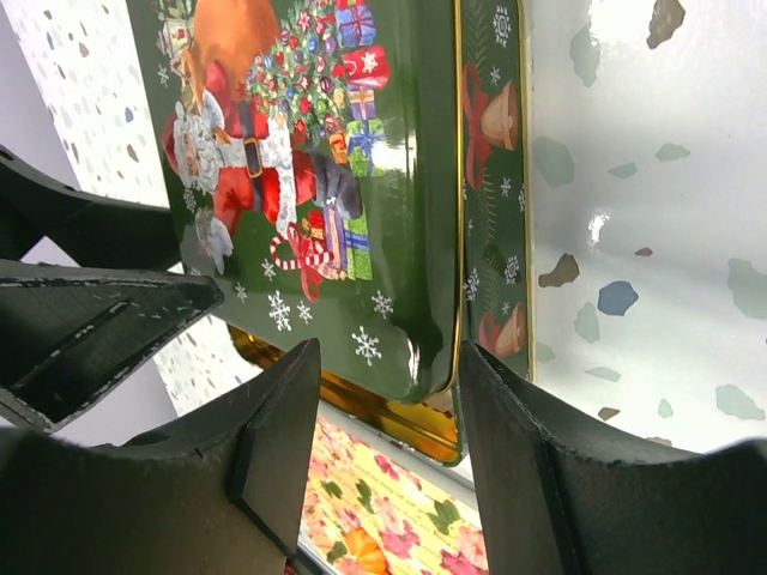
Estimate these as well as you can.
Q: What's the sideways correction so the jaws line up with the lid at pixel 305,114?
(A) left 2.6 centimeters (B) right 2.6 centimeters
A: A
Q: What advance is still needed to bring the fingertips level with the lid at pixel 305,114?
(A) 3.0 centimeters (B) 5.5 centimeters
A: B
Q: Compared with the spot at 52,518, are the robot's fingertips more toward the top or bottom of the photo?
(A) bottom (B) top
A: B
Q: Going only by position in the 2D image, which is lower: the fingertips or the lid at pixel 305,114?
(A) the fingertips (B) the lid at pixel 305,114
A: A
